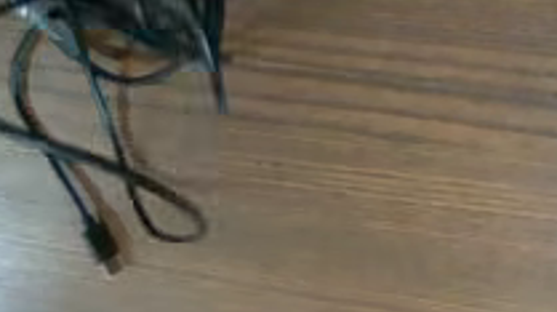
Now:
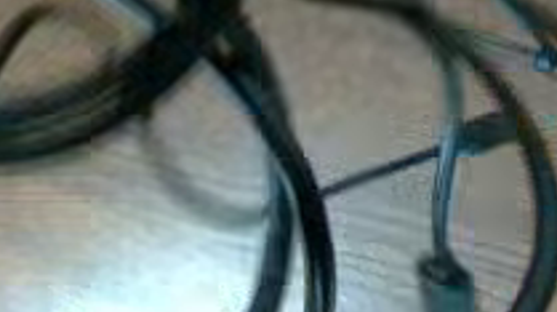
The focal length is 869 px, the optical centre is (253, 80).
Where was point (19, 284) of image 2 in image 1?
out of view
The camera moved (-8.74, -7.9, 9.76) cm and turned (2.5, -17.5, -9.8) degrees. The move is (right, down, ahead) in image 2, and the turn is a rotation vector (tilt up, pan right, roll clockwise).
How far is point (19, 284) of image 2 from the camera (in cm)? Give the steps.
In image 1: out of view, so can't triangulate
Depth: about 46.2 cm
